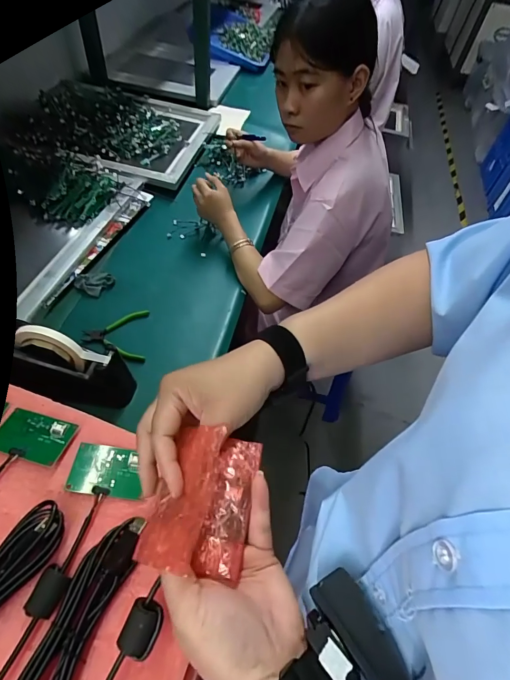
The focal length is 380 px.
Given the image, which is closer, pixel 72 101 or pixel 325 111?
pixel 325 111

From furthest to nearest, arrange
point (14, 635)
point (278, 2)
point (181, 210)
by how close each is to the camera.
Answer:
point (278, 2) → point (181, 210) → point (14, 635)

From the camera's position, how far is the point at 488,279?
27.5 centimetres

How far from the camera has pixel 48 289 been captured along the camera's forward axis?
687 millimetres

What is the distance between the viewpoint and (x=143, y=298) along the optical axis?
74.7cm

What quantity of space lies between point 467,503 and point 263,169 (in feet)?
3.296

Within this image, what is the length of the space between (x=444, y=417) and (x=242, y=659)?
0.587 feet

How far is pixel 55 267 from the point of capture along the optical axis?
736 mm

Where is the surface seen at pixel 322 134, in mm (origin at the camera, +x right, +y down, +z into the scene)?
(129, -393, 718)

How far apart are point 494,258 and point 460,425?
0.545 feet

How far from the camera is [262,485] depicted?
0.282m

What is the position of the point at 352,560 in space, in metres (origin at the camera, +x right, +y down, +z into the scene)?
(0.067, 0.152, 0.258)

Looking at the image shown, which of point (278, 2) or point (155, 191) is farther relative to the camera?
point (278, 2)

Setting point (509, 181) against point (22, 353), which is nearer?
point (22, 353)

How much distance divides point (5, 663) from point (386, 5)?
7.185ft

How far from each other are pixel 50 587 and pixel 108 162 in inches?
35.08

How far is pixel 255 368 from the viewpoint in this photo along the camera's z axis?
30.8 cm

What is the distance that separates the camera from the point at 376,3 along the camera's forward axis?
1.443 meters

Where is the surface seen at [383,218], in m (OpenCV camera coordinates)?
(0.261, -0.247, 0.762)

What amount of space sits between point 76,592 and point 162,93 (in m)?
1.307

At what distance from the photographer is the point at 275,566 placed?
27.4cm

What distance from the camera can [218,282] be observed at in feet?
2.694

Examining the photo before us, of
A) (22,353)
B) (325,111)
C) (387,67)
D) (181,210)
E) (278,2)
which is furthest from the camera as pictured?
(278,2)
